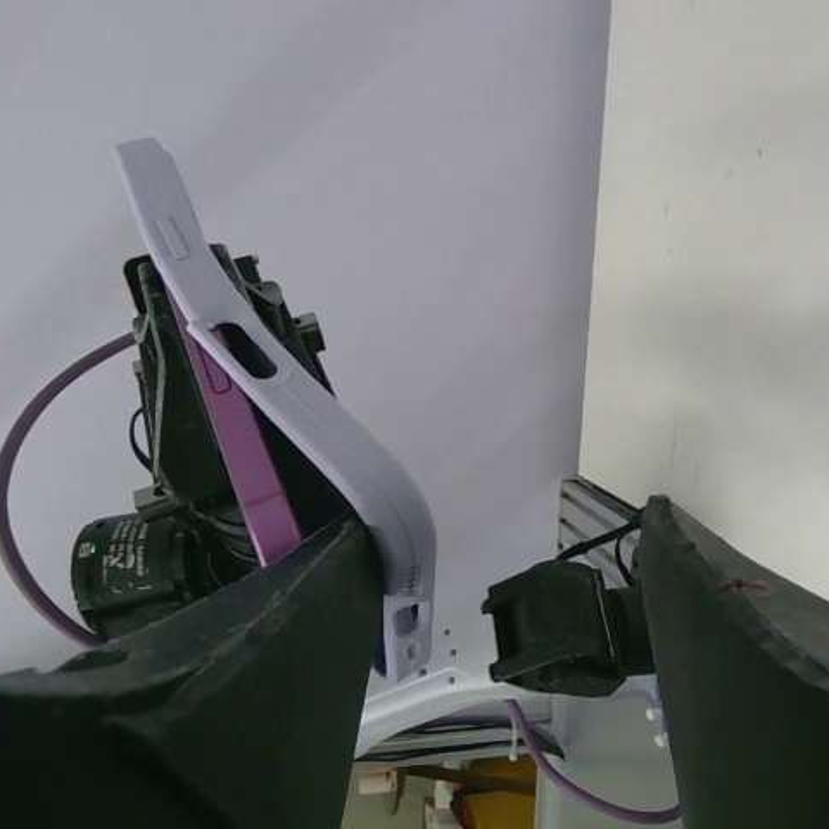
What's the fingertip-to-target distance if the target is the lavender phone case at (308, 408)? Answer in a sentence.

The distance separating the lavender phone case at (308, 408) from the fingertips is 4.5cm.

